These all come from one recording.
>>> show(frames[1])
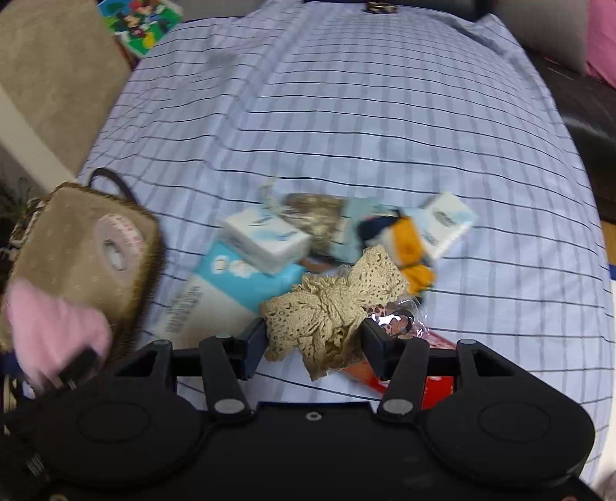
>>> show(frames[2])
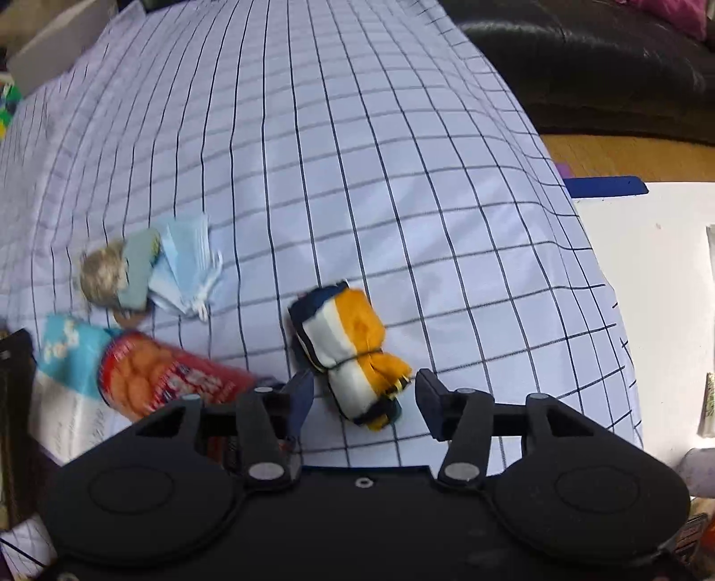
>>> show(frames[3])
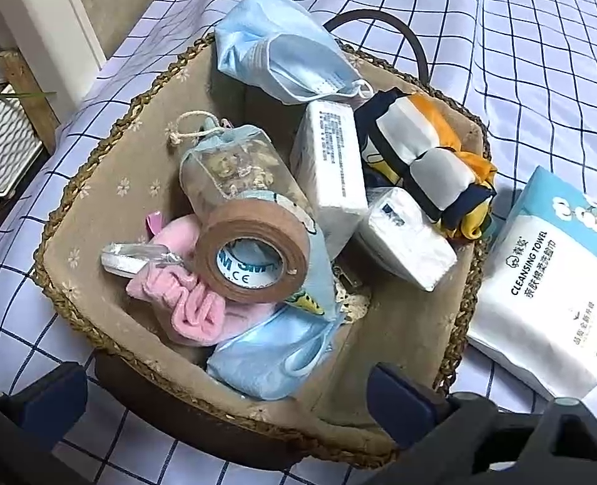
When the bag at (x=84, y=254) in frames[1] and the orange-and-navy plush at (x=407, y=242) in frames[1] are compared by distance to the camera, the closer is the orange-and-navy plush.
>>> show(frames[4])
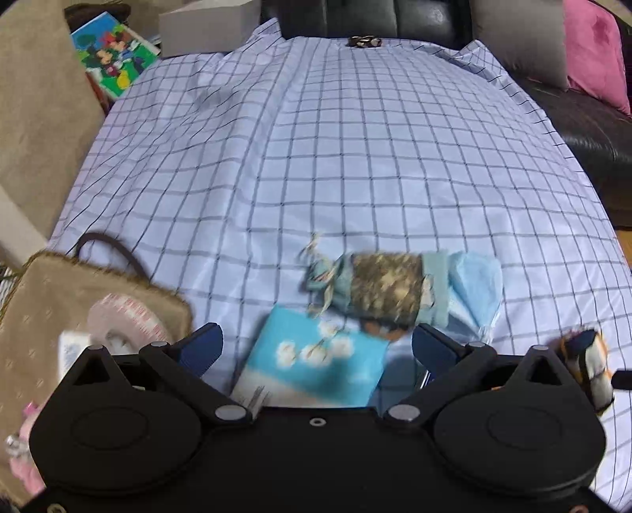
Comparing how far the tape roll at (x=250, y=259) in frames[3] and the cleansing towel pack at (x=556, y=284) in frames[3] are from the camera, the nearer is the tape roll.
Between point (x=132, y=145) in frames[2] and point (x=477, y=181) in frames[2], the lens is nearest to point (x=477, y=181) in frames[2].
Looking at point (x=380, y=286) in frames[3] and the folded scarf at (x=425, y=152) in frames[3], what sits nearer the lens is the folded scarf at (x=425, y=152) in frames[3].
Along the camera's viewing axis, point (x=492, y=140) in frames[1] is 328 millimetres out.
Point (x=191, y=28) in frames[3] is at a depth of 415 millimetres.
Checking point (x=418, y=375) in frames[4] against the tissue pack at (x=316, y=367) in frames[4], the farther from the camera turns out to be point (x=418, y=375) in frames[4].
